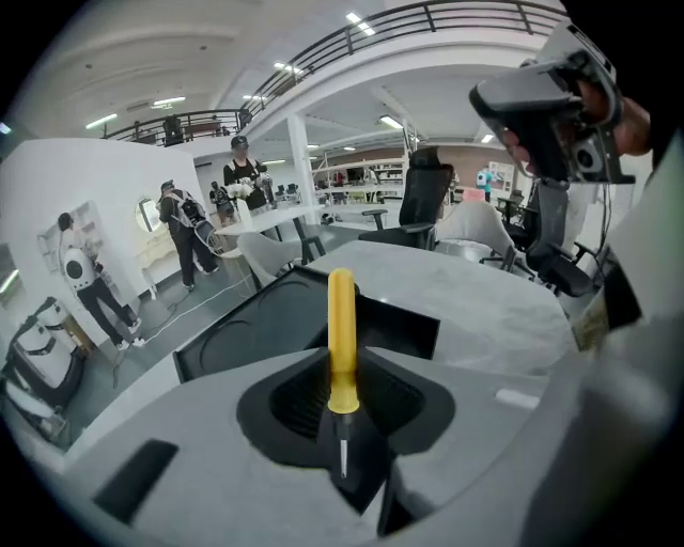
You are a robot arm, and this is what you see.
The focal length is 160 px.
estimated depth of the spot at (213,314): 1.5 m
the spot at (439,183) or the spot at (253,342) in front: the spot at (253,342)
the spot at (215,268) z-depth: 2.4 m
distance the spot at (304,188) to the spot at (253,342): 3.6 m
